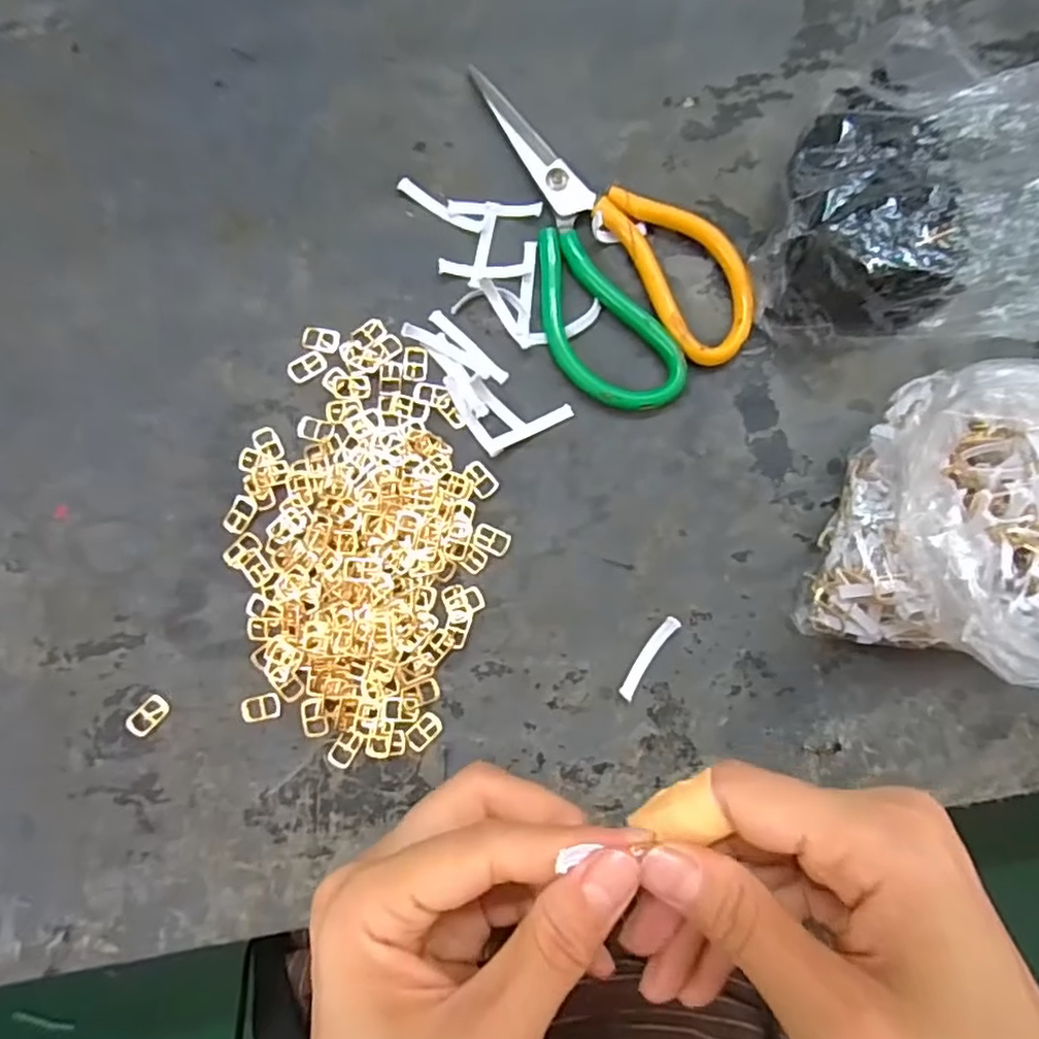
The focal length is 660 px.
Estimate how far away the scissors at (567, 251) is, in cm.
33.3
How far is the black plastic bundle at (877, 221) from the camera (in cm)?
30.4
